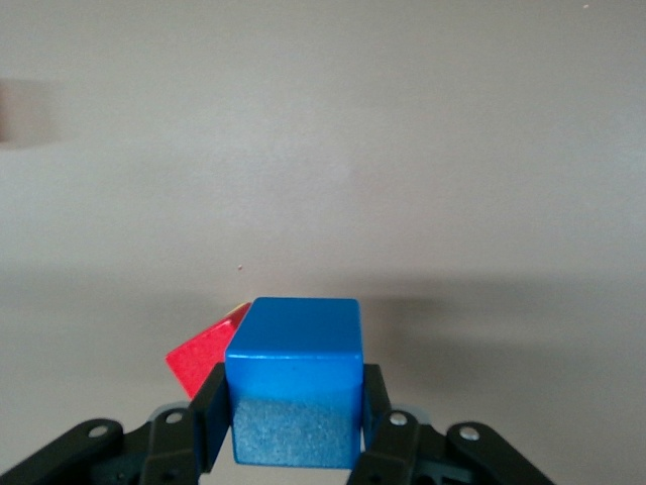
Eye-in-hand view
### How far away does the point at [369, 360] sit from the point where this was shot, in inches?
About 12.7 in

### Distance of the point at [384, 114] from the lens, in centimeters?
About 31.0 cm

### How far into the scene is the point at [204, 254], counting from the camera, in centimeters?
About 33.2 cm

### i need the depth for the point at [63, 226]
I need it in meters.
About 0.344 m

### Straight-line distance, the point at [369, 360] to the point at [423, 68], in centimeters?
About 23.8 cm

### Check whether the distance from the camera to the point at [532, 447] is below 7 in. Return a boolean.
False

